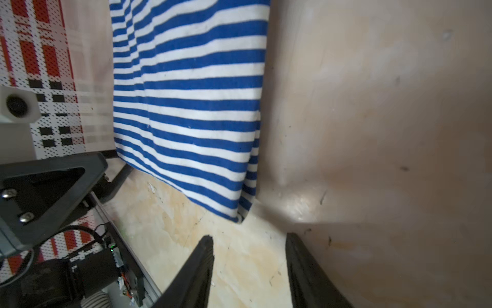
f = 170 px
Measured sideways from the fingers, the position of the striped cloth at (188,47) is 3.0 centimeters to the left.
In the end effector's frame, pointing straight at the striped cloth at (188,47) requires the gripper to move up.
